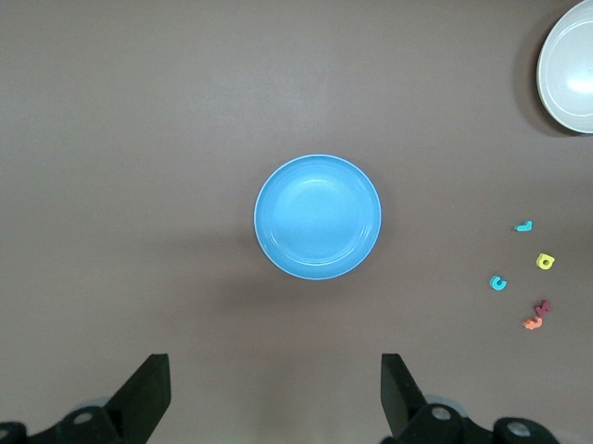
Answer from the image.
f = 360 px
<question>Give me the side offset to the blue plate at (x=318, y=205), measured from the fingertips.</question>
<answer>40 mm right.</answer>
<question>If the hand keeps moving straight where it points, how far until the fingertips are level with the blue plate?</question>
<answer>414 mm.</answer>
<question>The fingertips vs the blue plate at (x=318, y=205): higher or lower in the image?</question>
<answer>Lower.</answer>
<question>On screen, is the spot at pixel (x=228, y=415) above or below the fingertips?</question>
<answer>Below.</answer>
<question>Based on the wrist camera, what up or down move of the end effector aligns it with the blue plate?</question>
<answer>58 mm up.</answer>
